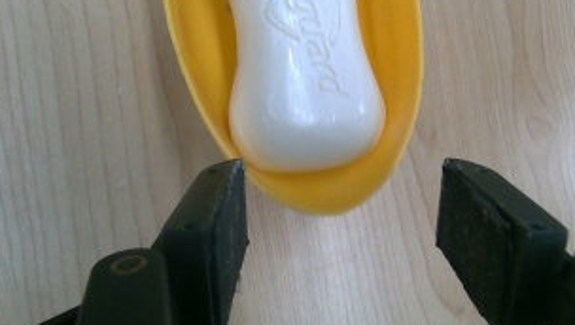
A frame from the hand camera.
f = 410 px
> Range to the dish @ (384, 57)?
5.5 in
> What distance separates point (163, 214) from the camera?
6.6 in
> How far is point (449, 50) from me, looking through this camera?
7.3 in
> how far away is point (261, 171) from the dish @ (384, 57)
2.3 in
> Please compare point (157, 257) and point (50, 25) and say which is nearer to the camera.
point (157, 257)
